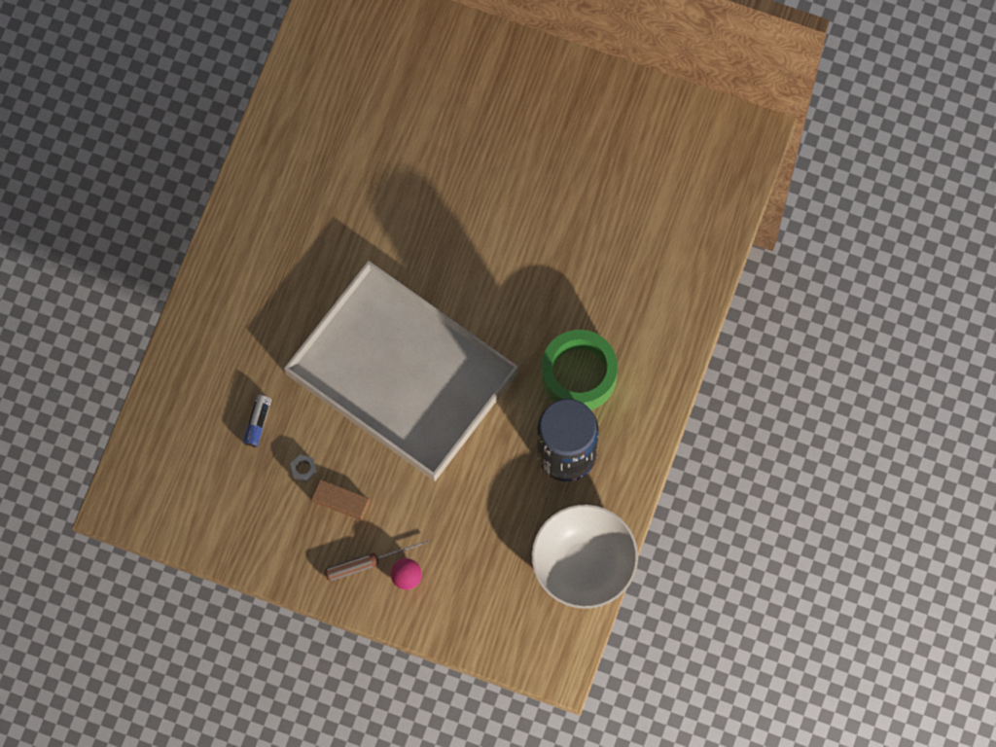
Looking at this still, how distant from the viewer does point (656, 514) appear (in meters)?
4.910

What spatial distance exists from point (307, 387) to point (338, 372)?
51mm

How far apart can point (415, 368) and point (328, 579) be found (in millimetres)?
322

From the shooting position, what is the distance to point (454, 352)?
14.262 ft

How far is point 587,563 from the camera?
4.264 m

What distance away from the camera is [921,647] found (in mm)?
4848

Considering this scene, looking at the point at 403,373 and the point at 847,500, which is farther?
the point at 847,500

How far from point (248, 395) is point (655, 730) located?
920 mm

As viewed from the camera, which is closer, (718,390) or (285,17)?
(285,17)

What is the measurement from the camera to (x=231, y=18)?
5.140 metres

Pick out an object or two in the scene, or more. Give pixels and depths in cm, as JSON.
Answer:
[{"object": "nut", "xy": [303, 460], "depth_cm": 429.8}]

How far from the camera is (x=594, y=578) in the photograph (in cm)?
425.9

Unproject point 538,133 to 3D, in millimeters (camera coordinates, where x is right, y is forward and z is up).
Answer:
(57, 4435, 340)

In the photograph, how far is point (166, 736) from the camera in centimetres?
482.5

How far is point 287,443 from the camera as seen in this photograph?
14.168ft

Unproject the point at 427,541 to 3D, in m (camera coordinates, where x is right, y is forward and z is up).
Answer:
(-0.096, 4.268, -0.229)

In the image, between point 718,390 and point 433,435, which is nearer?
point 433,435

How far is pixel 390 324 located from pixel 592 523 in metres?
0.402
